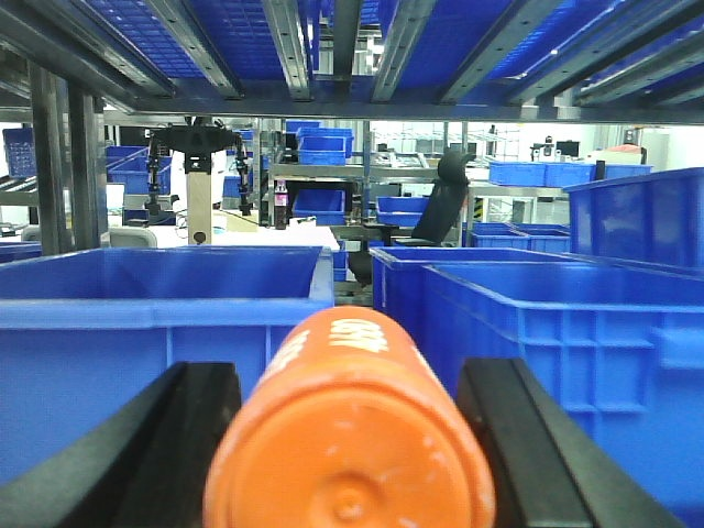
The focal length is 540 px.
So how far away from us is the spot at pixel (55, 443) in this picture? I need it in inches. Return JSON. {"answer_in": 15.4}
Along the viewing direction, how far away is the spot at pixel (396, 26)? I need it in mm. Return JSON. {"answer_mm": 759}
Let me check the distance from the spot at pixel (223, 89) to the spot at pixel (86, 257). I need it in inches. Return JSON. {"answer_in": 16.6}
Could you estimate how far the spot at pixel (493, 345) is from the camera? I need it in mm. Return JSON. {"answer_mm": 451}
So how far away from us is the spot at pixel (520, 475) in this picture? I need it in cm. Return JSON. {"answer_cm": 7.7}
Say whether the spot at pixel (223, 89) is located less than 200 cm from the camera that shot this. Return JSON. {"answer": true}
